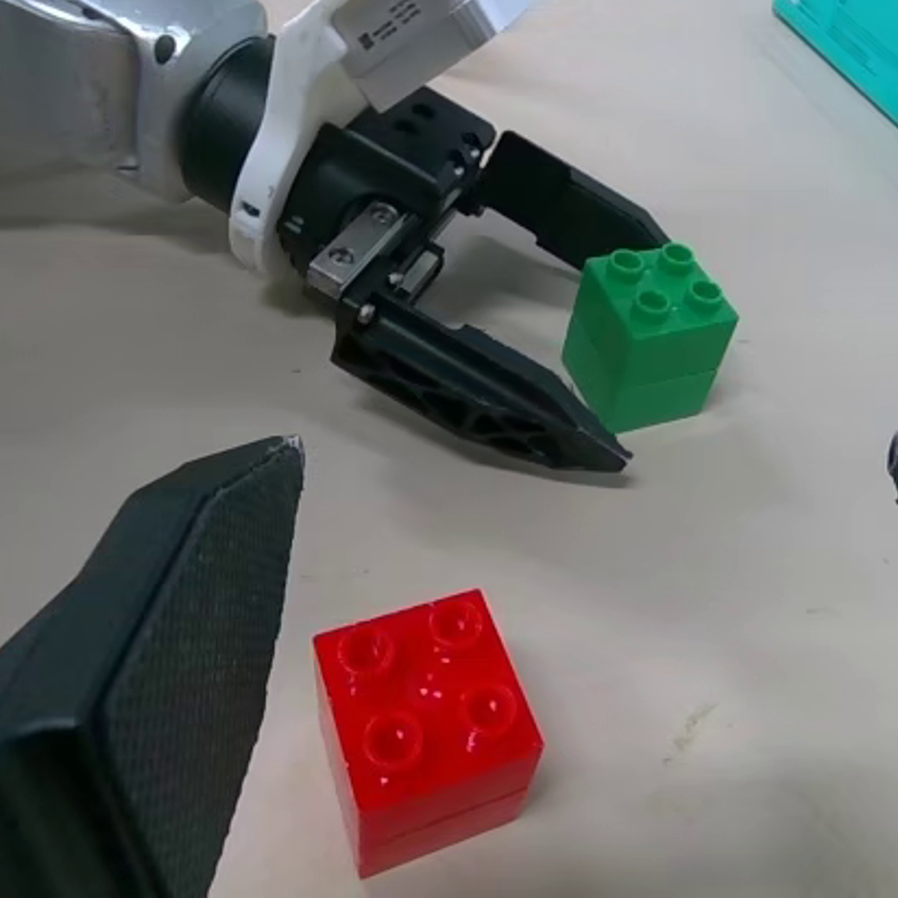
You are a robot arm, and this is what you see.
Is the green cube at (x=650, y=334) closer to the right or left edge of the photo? right
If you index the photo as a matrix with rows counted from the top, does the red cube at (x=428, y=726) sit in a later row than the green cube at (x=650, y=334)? yes
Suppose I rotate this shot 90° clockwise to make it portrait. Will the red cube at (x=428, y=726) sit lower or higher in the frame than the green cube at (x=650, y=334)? higher
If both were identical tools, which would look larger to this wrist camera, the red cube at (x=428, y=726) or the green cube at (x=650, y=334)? the red cube
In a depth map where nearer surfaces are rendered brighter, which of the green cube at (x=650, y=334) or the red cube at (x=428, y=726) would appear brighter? the red cube
